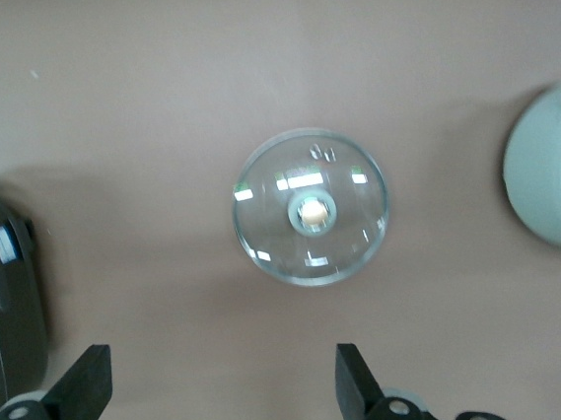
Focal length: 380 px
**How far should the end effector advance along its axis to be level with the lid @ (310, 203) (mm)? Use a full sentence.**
Projected onto the approach axis, the distance from the fingertips to the lid @ (310, 203) comes to 402 millimetres.

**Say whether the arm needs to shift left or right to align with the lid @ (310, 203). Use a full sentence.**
To grasp the lid @ (310, 203), the jaws have to slide right.

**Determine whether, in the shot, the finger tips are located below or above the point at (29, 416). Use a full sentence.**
In the shot, the finger tips are above the point at (29, 416).

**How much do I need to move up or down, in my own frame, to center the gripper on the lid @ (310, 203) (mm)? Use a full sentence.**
In the end effector frame, the vertical misalignment between the approach axis and the lid @ (310, 203) is 34 millimetres up.

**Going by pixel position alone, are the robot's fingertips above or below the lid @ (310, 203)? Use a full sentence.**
The robot's fingertips appear below the lid @ (310, 203) in the shot.

